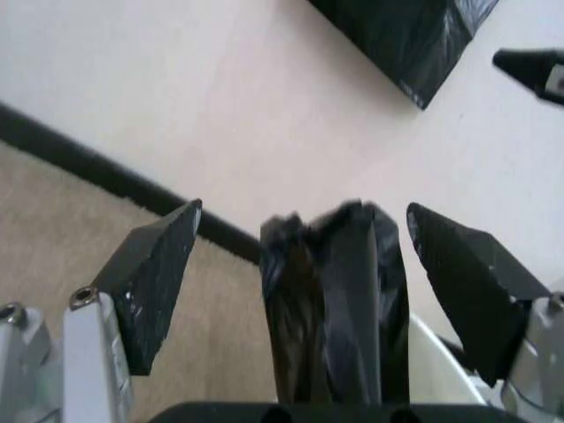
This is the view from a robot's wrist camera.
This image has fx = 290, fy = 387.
Quick one: the point at (516,151) or the point at (97,203), which is farther out from the camera? The point at (516,151) is more distant.
Relative to the camera, is the point at (509,226) farther off than the point at (258,86)? Yes or no? yes
The point at (204,258) vs the point at (500,334): is the first one nearer the camera? Yes or no? no
distance from camera to the point at (26,93)? Report lengths in cm. That's 45.9 cm.
